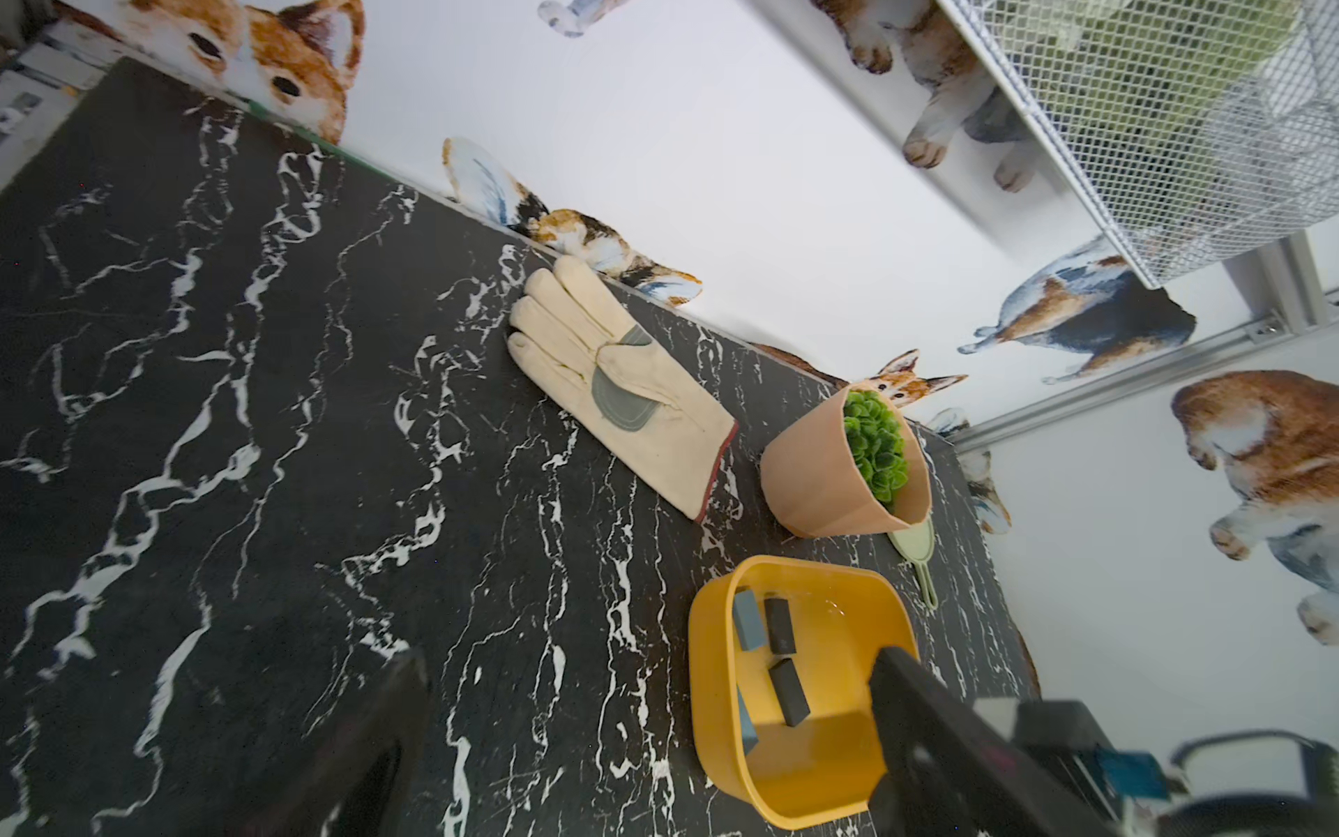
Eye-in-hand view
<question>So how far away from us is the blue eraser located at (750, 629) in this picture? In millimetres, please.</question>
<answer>Estimated at 411 millimetres.</answer>
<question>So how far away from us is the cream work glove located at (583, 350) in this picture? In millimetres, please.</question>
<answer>Estimated at 424 millimetres.</answer>
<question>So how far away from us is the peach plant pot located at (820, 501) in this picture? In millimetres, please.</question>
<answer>Estimated at 441 millimetres.</answer>
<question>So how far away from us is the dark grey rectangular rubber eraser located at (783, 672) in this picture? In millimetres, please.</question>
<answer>Estimated at 412 millimetres.</answer>
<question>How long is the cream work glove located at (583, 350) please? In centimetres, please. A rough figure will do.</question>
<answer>24 centimetres end to end.</answer>
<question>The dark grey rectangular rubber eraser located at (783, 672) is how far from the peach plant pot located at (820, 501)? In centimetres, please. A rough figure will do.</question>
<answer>That's roughly 15 centimetres.</answer>
